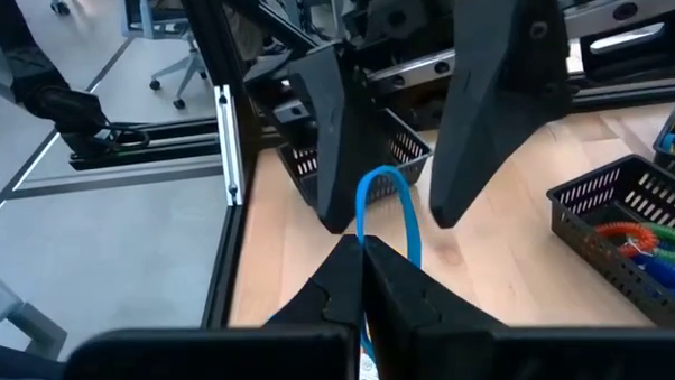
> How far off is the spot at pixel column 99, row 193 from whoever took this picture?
1.75 metres.
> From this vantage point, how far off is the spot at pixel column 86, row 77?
I'd say 2.65 metres.
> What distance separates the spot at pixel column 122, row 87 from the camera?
2.48 metres.
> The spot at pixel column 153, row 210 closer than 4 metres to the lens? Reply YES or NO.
YES
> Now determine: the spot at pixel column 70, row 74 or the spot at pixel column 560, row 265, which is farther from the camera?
That's the spot at pixel column 70, row 74.
